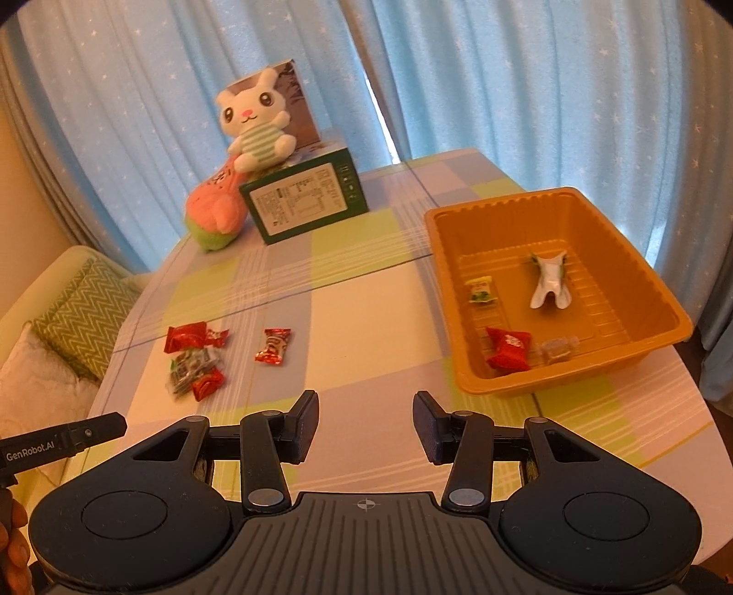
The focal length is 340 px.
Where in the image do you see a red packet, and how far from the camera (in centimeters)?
(509,348), 28.2 centimeters

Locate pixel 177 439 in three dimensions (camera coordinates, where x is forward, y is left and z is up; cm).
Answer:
(7.8, 5.0, -3.2)

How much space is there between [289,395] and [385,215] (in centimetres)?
35.6

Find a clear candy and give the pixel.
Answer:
[559, 350]

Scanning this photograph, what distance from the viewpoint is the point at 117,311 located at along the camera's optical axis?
41.92 inches

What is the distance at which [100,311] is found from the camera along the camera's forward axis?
3.317 ft

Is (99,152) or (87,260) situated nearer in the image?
(99,152)

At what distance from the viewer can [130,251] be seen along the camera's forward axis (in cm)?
130.5

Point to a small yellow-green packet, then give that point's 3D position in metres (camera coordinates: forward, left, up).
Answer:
(480, 292), at (0.364, -0.127, 0.027)

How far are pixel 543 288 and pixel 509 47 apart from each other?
646mm

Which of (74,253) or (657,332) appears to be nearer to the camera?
(657,332)

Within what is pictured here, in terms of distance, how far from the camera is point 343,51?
59.3 centimetres

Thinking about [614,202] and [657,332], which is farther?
[614,202]

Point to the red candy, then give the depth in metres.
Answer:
(274, 347), 0.399 metres

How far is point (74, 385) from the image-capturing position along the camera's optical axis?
2.987 ft

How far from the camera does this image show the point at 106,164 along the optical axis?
0.97 m

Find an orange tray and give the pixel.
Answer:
(662, 293)

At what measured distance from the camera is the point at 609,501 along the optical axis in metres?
0.05

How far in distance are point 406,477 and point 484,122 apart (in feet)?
2.62

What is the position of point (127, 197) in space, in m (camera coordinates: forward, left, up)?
(1.086, 0.955, 0.481)

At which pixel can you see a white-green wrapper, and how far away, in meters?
(550, 286), 0.318 meters

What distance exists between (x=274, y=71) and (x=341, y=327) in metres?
0.49

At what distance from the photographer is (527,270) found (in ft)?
1.26
